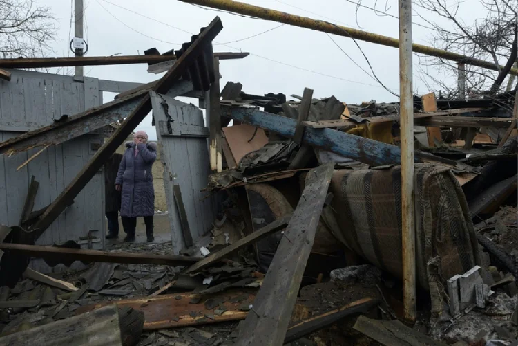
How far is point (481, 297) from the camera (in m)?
2.45
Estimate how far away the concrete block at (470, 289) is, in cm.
244.3
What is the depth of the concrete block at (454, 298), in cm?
237.9
